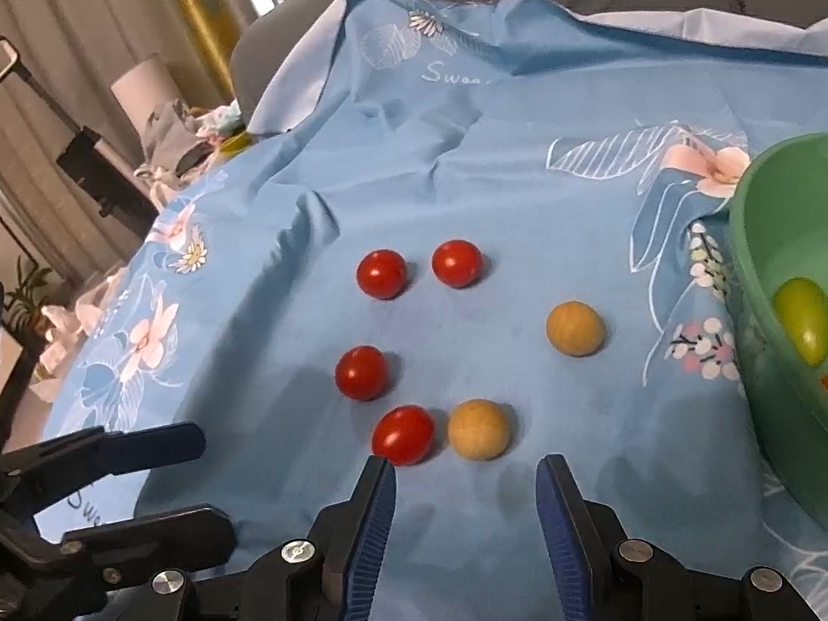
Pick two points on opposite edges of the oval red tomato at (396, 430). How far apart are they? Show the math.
True size ~ 2.5 cm
Endpoints: (378, 421), (429, 446)
Apparent size = sqrt((429 - 378)**2 + (446 - 421)**2) = 57 px
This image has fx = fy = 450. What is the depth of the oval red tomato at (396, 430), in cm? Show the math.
Depth = focal length * true size / apparent size = 450 * 2.5 / 57 = 19.7 cm
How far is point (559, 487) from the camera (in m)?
0.10
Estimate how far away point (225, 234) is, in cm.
38.0
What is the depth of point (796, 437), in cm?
10.8
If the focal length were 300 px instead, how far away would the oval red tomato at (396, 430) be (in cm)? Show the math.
Depth = focal length * true size / apparent size = 300 * 2.5 / 57 = 13.2 cm
